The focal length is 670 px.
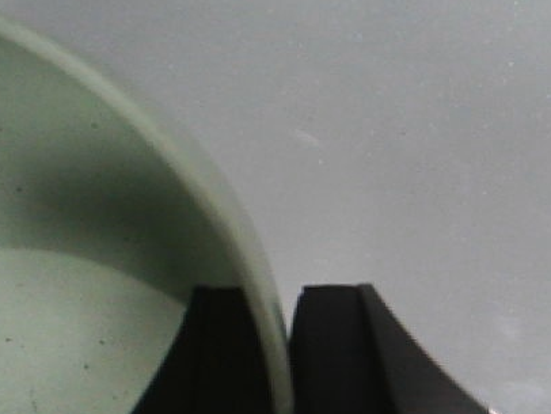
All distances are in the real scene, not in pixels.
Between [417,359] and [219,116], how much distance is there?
0.496 feet

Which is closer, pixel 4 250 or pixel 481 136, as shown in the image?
pixel 4 250

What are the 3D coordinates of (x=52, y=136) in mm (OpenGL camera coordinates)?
(-48, 15, -142)

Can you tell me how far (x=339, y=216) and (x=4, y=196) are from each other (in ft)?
0.358

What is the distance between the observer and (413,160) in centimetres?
21.8

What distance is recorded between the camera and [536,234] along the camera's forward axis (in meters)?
0.212

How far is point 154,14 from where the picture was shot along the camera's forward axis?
0.766 ft

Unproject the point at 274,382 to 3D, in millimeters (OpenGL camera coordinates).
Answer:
(0, -22, -89)

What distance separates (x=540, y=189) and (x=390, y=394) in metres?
0.148

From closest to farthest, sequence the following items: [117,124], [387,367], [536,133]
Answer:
[387,367], [117,124], [536,133]

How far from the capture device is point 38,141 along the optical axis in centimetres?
14.3

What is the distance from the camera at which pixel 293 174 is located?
0.223m

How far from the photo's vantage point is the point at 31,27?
243 mm

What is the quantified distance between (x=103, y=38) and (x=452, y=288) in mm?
148

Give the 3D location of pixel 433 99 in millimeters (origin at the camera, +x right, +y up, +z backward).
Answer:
(52, 35, -217)

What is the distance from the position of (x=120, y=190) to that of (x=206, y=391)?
7.0 cm

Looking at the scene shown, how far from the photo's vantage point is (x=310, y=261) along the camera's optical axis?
0.223 metres

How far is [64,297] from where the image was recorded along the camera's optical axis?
151 millimetres

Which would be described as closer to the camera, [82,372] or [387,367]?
[387,367]

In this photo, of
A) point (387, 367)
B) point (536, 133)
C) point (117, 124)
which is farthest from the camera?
point (536, 133)

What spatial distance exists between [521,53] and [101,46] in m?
0.144

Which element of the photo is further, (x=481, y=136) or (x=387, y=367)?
(x=481, y=136)

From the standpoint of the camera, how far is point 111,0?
9.32 inches
